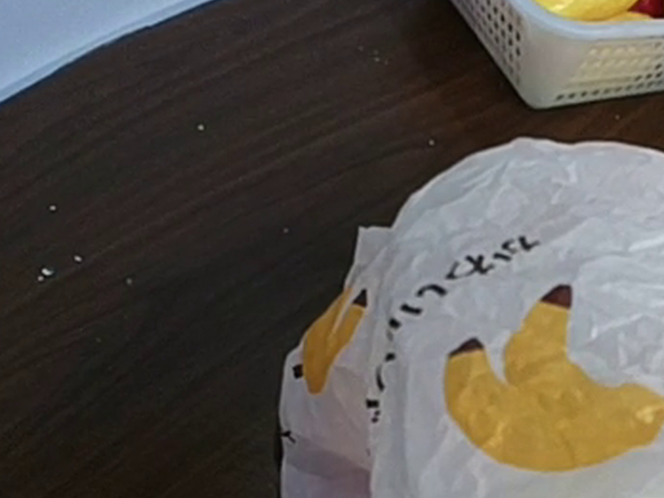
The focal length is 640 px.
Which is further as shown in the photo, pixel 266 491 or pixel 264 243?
pixel 264 243

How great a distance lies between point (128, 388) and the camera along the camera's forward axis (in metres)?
0.32

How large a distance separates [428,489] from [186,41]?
45.2 centimetres

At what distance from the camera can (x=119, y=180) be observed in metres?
0.40

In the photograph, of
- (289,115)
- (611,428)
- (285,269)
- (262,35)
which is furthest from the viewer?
(262,35)

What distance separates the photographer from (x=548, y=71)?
387 millimetres

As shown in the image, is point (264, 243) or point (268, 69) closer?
point (264, 243)

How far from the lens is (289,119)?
0.43 m

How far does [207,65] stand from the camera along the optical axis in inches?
18.11

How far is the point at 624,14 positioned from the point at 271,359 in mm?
322

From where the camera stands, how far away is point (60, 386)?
32.0 centimetres

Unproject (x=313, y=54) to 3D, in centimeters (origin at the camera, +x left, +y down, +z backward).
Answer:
(1.6, -14.5, -46.8)

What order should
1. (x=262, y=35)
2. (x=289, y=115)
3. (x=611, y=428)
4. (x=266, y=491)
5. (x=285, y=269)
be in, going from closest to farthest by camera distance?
(x=611, y=428), (x=266, y=491), (x=285, y=269), (x=289, y=115), (x=262, y=35)

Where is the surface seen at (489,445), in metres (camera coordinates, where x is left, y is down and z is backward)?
(-0.024, 0.031, -0.096)

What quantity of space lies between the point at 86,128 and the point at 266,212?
15.4 centimetres

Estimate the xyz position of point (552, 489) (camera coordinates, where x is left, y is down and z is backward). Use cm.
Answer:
(-3.1, 3.5, -8.5)

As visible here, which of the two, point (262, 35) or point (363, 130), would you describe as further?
point (262, 35)

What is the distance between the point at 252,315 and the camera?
1.127 feet

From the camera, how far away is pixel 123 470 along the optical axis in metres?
0.29

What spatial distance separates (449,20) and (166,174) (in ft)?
0.85

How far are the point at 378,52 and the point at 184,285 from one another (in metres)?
0.23

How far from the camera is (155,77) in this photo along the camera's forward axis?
0.45 meters

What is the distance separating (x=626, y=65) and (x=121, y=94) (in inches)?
13.93
